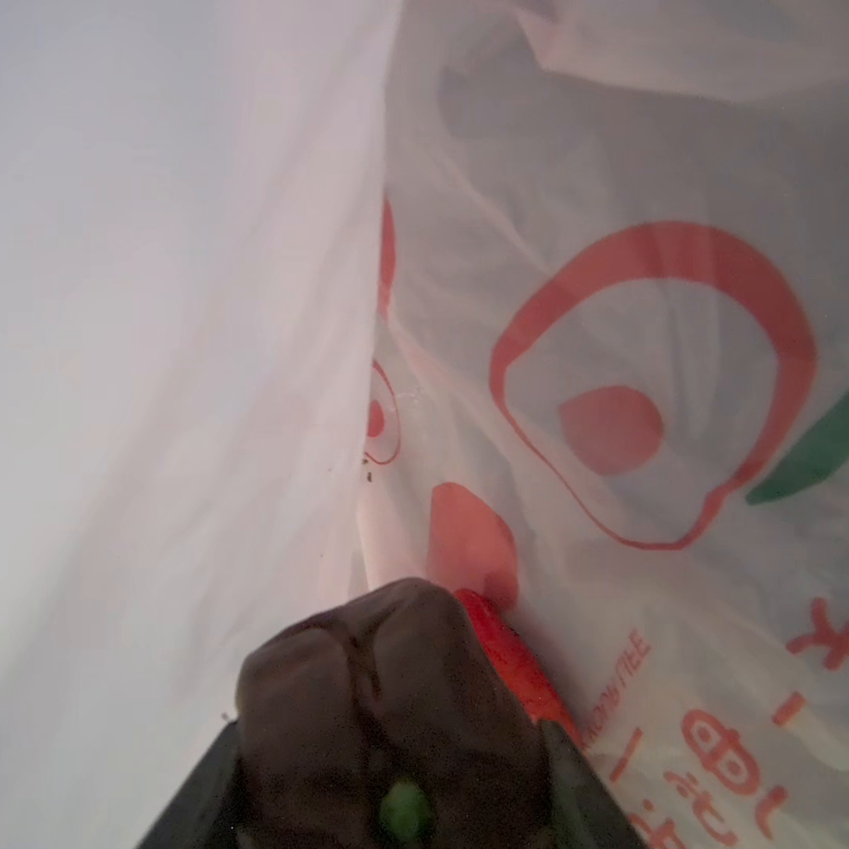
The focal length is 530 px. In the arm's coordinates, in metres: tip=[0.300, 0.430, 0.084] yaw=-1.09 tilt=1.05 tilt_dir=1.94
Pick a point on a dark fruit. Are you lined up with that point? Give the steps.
Dark fruit: pixel (363, 689)
Where the gripper would land if lowered straight down: (629, 630)
Offset right in the picture ≈ 0.009 m, ignoring height (the point only appears left of the landing spot because of the viewpoint)
Offset up in the picture ≈ 0.027 m, ignoring height (the point only appears below the landing spot because of the viewpoint)
Picture right, in the arm's axes = (cos(yaw), sin(yaw)) = (cos(-1.09), sin(-1.09)) = (0.462, -0.887)
Picture up, in the arm's axes = (-sin(yaw), cos(yaw)) = (0.887, 0.462)
Move = offset right × picture right + offset up × picture up = 0.009 × (0.462, -0.887) + 0.027 × (0.887, 0.462) = (0.028, 0.004) m
New position = tip + move = (0.300, 0.430) + (0.028, 0.004) = (0.328, 0.434) m
Distance to move = √(0.028² + 0.004²) = 0.028 m
Lined up (within 0.02 m)? 0.028 ≥ 0.02, so no
